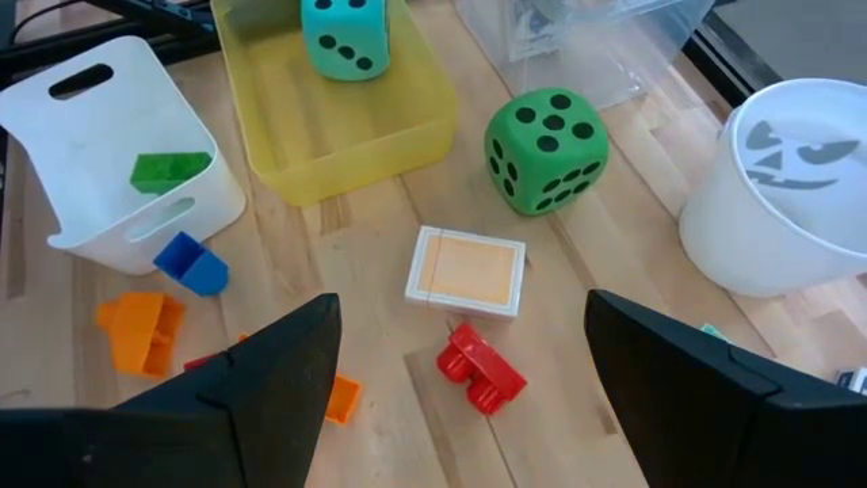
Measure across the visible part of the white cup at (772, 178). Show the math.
True size: about 16.0 cm
Edge pixels: (772, 84), (772, 296)
Size in pixels = 296 - 84 = 212 px
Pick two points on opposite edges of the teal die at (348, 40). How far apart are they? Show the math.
True size: about 8.0 cm
Edge pixels: (305, 40), (388, 40)
Size in pixels = 388 - 305 = 83 px
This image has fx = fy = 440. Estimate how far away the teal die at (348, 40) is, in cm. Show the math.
Distance from the camera = focal length * true size / size in pixels = 440 * 8.0 / 83 = 42.4 cm
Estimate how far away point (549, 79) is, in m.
0.400
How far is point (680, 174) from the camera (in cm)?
42.1
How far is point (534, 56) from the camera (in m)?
0.373
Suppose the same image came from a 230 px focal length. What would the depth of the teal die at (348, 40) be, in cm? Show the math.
Distance from the camera = focal length * true size / size in pixels = 230 * 8.0 / 83 = 22.2 cm
